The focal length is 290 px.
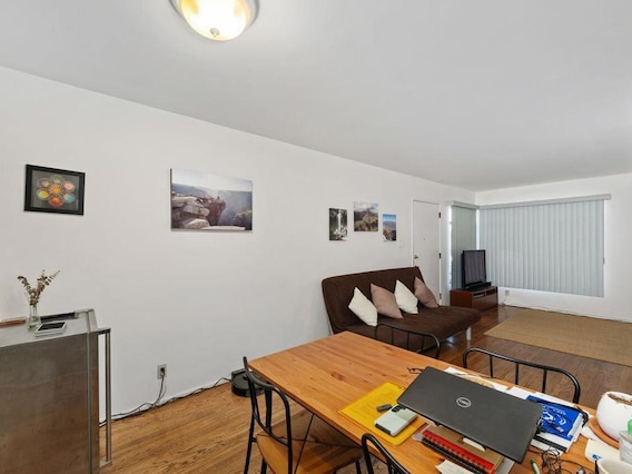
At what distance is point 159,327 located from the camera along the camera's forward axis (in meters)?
2.26

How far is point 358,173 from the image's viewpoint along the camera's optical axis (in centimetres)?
396

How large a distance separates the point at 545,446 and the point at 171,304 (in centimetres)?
234

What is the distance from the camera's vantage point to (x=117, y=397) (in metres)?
2.06

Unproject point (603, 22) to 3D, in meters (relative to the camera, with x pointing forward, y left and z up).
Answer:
(1.50, -1.39, 1.04)

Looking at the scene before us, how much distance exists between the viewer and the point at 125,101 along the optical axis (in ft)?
6.97

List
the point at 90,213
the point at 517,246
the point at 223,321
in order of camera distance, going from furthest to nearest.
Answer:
the point at 517,246
the point at 223,321
the point at 90,213

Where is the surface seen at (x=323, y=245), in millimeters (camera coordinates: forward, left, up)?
(3473, -76, -99)

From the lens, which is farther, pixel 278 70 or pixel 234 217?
pixel 234 217

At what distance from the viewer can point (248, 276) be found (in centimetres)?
279

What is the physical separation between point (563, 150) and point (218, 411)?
4.60 meters

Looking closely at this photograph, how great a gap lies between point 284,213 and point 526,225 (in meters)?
5.23

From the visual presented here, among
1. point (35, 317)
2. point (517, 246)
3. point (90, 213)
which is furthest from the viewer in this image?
point (517, 246)

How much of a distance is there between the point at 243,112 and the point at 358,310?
2333mm

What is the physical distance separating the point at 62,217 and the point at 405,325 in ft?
10.6

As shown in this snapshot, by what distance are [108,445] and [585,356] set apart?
4.68 meters

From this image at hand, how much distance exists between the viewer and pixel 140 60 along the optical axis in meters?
1.66

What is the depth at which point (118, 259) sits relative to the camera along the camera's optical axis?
2.07m

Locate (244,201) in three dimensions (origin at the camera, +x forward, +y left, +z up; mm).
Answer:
(2751, 692, 334)

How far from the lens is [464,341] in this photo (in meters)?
4.00

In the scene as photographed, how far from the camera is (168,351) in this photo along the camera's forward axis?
7.56 ft

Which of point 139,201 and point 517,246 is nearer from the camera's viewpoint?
point 139,201

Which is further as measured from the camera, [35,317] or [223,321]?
[223,321]
